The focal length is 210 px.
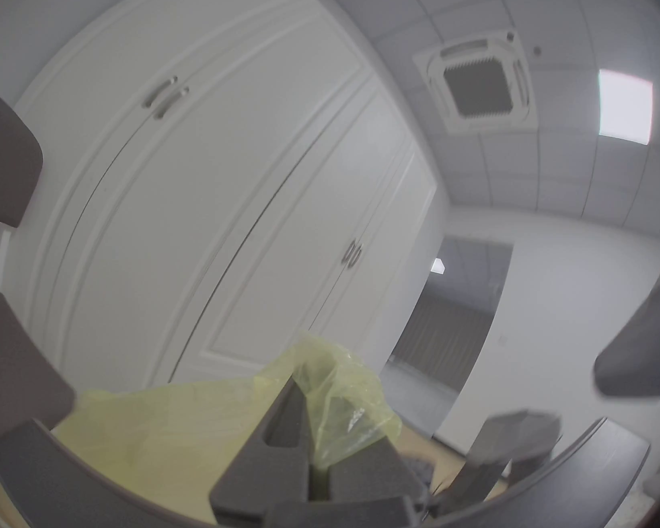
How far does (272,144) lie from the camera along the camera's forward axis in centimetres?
54.1

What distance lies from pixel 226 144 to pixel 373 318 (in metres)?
0.973

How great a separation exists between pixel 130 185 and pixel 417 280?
8.828 ft

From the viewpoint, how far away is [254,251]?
0.584 m

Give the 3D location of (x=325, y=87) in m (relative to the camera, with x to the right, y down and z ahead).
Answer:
(-0.008, -0.624, 0.595)

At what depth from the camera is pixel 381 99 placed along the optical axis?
0.774 meters

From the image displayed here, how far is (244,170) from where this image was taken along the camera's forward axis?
0.510 meters

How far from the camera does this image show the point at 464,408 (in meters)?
1.677

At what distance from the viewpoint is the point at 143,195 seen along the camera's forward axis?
0.364m

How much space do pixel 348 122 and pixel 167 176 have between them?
636mm

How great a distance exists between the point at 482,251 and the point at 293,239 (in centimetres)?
394.6

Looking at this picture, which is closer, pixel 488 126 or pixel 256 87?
pixel 256 87

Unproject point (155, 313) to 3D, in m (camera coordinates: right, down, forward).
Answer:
(-0.456, 0.133, 0.432)

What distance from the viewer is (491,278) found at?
12.756ft

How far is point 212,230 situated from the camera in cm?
49.3

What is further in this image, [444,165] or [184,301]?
[444,165]

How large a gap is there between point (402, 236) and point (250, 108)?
888mm

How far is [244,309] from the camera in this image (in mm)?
598

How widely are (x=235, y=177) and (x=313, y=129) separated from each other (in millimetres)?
311

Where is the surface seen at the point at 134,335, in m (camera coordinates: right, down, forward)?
(-0.514, 0.194, 0.401)

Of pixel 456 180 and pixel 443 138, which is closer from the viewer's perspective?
pixel 443 138

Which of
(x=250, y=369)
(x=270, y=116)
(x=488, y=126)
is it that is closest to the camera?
(x=270, y=116)

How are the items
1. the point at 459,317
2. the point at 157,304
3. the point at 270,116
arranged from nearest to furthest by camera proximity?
the point at 157,304 < the point at 270,116 < the point at 459,317
